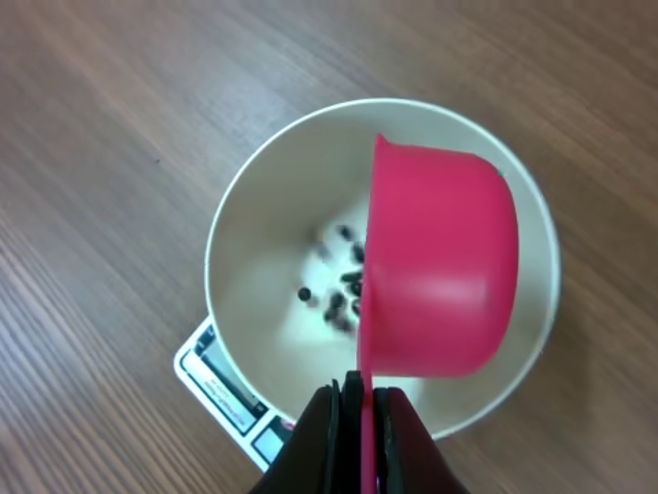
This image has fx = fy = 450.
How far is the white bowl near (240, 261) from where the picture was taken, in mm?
248
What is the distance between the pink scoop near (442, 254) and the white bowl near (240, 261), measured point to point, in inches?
5.7
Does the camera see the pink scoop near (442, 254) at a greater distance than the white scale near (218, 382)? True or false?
False
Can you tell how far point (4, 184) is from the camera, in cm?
38.6
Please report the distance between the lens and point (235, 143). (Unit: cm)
35.5
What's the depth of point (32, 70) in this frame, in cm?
40.6
